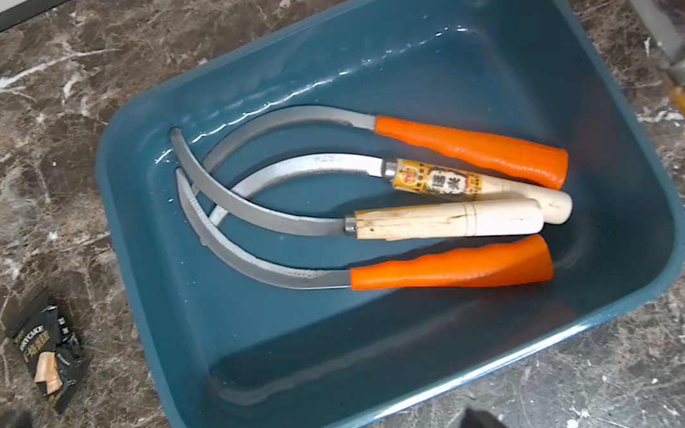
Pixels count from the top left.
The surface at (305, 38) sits 12.7 in from the camera.
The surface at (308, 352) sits 13.4 in from the camera.
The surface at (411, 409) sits 13.9 in from the camera.
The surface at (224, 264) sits 13.5 in from the camera.
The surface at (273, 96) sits 14.3 in from the camera.
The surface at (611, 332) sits 15.1 in from the camera.
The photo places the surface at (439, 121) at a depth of 15.0 in.
